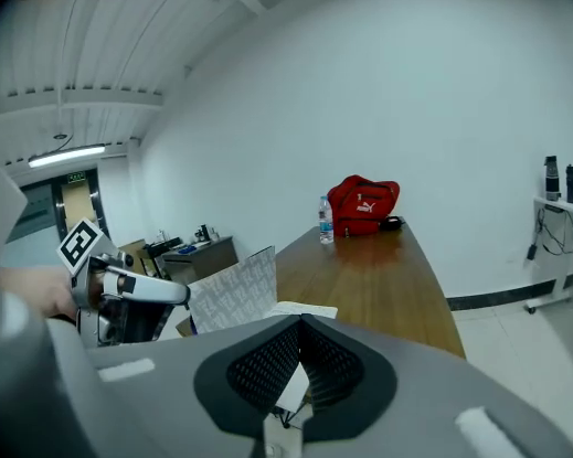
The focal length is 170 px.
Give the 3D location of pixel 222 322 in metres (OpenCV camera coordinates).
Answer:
(-0.107, 0.151, 0.243)

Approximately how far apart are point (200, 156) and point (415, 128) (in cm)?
182.2

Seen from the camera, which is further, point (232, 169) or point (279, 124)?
point (232, 169)

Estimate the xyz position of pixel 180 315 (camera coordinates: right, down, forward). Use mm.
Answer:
(-1315, 1030, 1741)

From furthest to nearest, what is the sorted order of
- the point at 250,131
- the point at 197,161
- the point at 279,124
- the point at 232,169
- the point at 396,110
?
the point at 197,161 → the point at 232,169 → the point at 250,131 → the point at 279,124 → the point at 396,110

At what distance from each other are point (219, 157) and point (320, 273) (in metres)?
1.435

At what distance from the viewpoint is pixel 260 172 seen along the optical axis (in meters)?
1.258

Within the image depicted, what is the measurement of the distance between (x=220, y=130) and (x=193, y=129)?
0.462 m

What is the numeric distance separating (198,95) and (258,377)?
220.0 cm

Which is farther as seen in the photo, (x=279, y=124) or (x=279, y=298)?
(x=279, y=124)

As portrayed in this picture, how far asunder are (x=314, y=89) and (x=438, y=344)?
51.00 inches

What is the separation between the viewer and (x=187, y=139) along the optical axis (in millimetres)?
1631

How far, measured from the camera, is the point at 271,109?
1.074 meters

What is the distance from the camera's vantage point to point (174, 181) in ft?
6.346

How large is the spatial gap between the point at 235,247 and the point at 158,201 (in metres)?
1.791

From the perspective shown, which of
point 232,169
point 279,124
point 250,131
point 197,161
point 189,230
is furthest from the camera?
point 189,230

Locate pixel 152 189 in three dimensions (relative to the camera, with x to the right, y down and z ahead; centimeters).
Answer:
(-220.6, -66.3, 237.1)

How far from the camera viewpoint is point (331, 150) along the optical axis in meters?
0.952

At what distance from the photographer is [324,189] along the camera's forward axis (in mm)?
1044

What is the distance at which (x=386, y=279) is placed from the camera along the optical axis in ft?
1.167

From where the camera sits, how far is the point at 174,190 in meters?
1.978

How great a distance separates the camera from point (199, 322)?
21.1 cm

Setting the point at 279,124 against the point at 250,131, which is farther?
the point at 250,131
